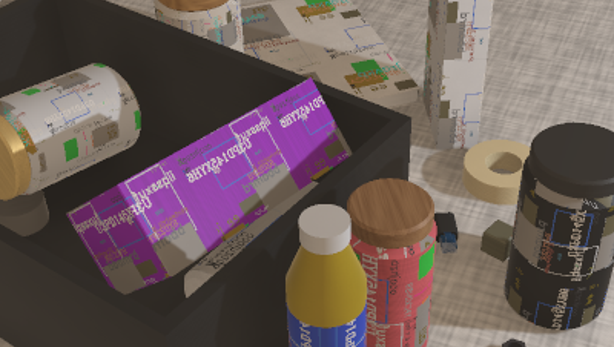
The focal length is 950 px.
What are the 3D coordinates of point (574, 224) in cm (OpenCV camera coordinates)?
(17.5, 3.3, 61.3)

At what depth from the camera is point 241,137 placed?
647 mm

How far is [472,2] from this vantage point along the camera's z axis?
30.23 inches

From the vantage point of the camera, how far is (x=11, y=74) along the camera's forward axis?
85.7 cm

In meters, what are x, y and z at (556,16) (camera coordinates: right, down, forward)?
(0.272, -0.171, 1.043)

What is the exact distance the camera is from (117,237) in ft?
1.95

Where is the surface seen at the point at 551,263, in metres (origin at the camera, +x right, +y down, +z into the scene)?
(0.167, 0.061, 0.638)

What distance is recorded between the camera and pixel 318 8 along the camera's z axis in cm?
103.7

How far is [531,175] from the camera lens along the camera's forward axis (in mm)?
627

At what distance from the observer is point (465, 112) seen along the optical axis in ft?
2.73

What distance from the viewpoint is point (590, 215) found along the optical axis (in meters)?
0.61

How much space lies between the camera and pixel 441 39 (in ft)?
2.64
